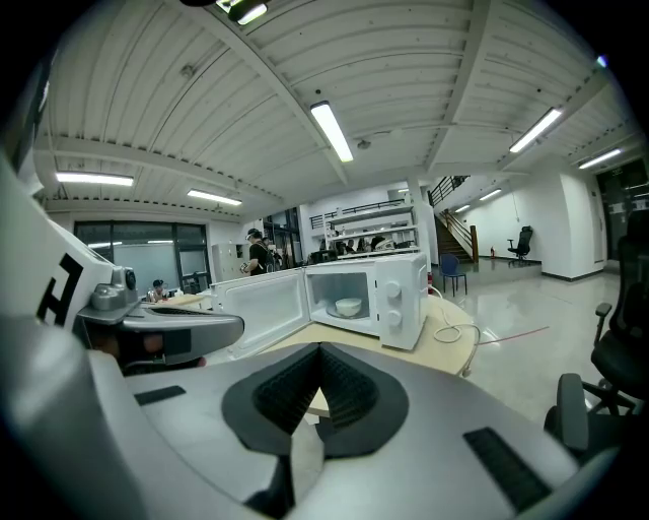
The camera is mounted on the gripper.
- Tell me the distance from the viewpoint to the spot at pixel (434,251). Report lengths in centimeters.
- 437.8 cm
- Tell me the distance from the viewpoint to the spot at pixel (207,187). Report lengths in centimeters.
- 264.6 cm
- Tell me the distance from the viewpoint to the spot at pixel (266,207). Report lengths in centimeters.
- 438.2 cm
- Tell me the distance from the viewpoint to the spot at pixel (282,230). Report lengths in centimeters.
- 519.8 cm
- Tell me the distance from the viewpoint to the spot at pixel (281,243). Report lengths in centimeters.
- 521.5 cm
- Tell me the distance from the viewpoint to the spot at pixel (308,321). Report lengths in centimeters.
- 66.2 cm
